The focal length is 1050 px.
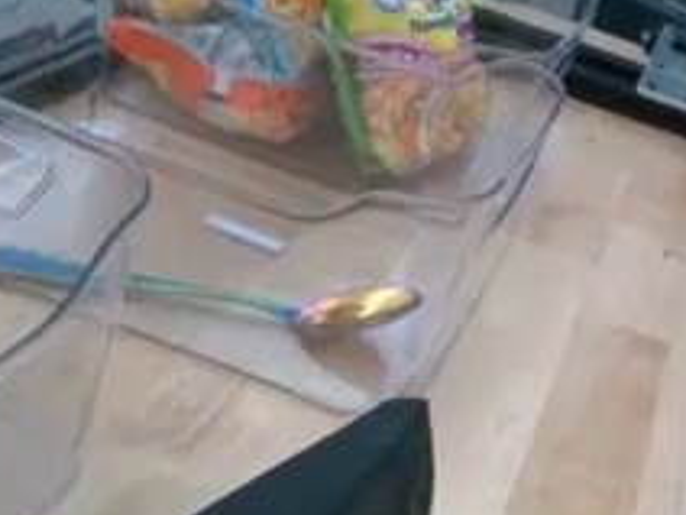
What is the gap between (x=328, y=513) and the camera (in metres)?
0.081

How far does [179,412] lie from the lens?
1.353ft

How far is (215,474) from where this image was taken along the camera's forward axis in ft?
1.276

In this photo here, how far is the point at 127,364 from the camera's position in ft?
1.418

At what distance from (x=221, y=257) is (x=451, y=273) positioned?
0.107m

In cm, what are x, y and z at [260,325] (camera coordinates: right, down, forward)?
(-3.2, 2.9, 46.4)

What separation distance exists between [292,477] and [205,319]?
14.84 inches

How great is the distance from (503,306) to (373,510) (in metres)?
0.426

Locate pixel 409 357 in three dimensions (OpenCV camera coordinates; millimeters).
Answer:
(30, 43, 460)

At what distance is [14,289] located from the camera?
459 mm

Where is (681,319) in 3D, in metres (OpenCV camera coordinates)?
(0.175, 0.033, 0.524)

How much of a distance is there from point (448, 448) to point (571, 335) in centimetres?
11.1

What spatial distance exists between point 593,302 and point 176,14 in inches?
10.25

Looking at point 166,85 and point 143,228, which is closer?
point 143,228

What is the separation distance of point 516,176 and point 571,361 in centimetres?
16.9

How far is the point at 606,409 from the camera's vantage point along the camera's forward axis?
451 mm

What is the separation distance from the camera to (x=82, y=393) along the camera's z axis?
374 millimetres

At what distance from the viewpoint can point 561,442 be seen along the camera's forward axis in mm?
429

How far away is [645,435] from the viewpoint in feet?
1.439
